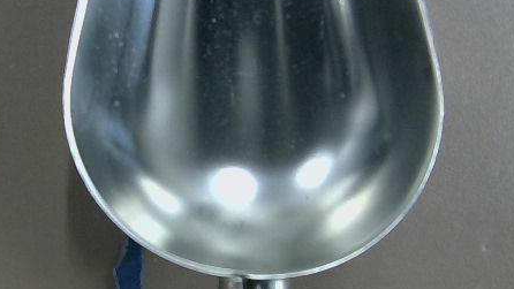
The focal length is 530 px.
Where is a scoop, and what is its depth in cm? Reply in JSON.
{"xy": [255, 98], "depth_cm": 15.4}
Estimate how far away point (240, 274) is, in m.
0.130
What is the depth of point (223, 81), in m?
0.155
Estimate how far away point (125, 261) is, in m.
0.180
